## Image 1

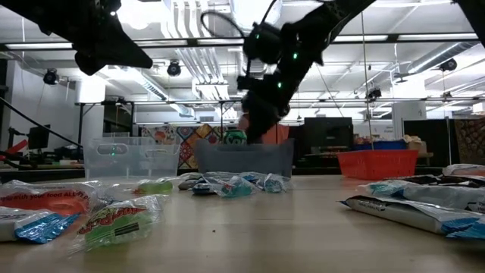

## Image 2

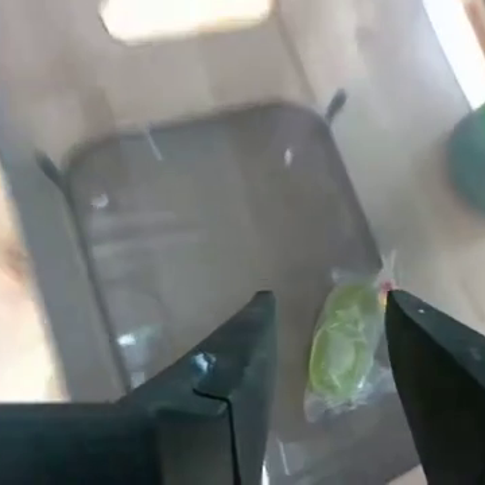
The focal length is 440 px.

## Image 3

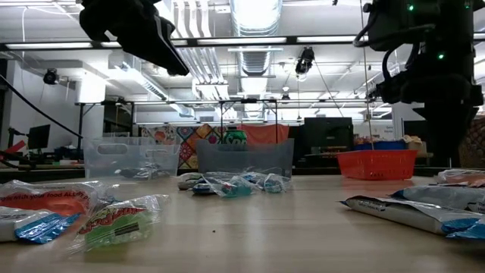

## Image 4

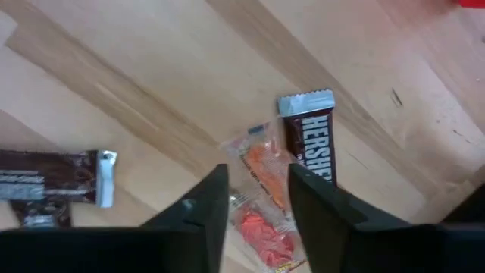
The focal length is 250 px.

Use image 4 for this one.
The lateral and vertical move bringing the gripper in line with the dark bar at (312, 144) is 1.2 inches right and 0.0 inches up.
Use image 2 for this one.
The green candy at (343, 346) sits 2.7 inches from the gripper's fingertips.
